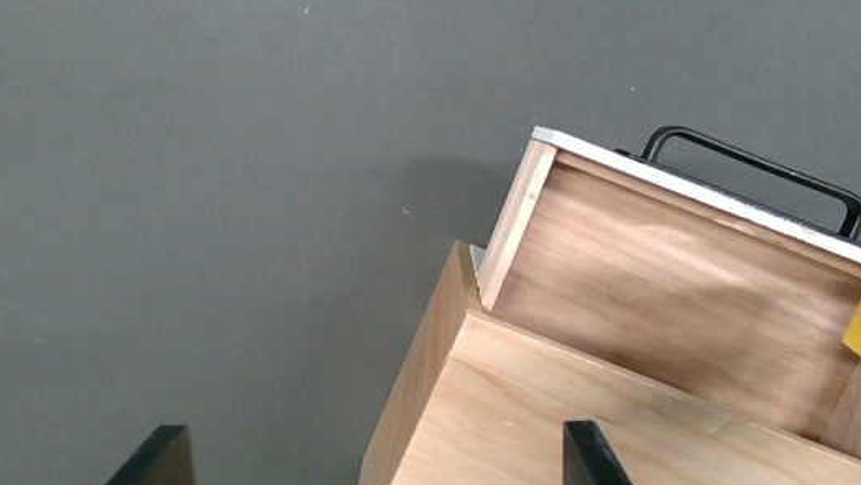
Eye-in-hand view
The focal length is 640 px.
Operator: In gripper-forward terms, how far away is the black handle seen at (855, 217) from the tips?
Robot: 29.3 cm
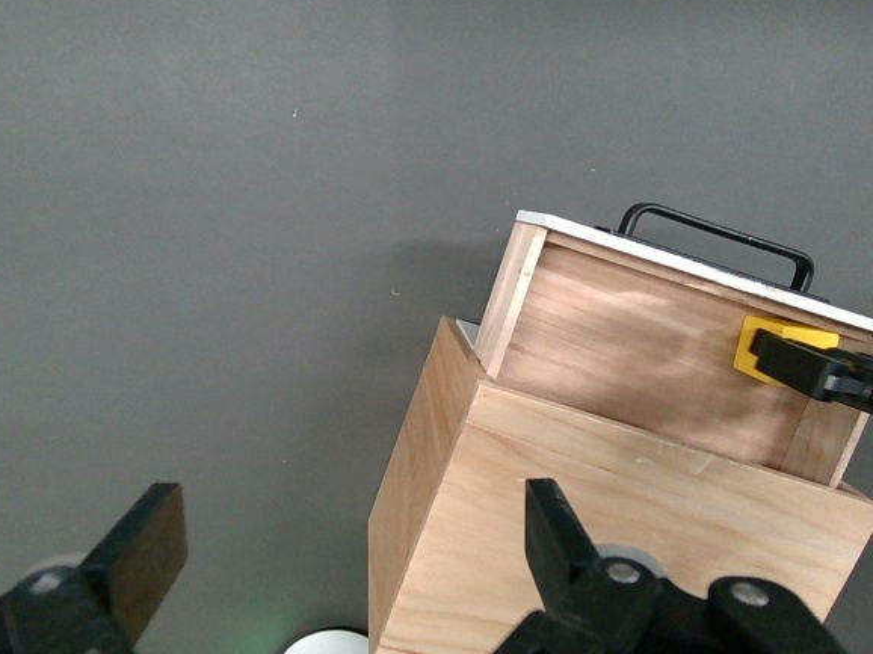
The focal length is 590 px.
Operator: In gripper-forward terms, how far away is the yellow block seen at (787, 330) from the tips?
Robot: 29.7 cm
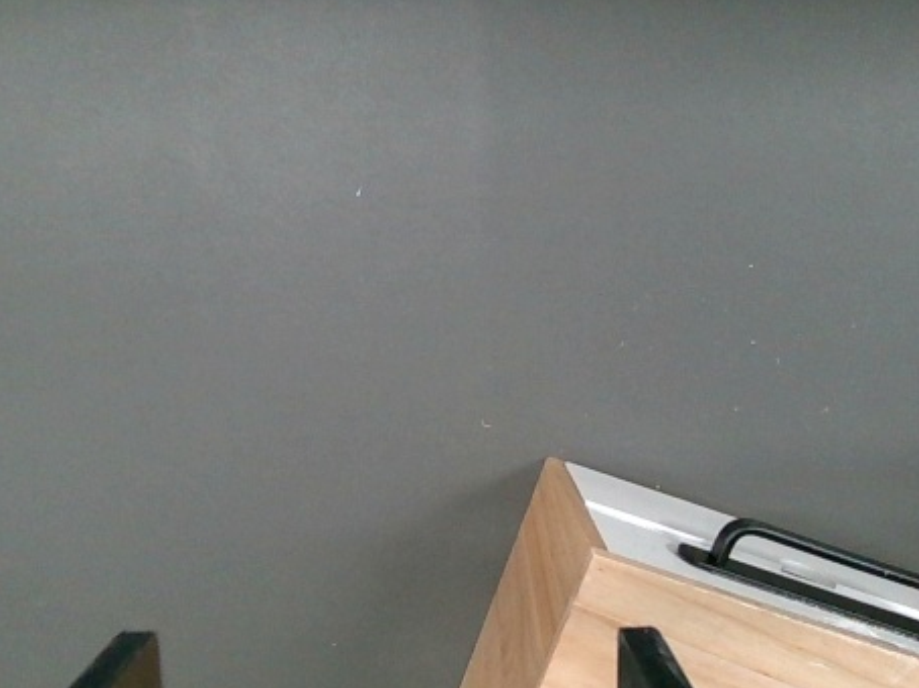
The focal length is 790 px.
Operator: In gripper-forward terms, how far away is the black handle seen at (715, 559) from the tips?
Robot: 30.1 cm
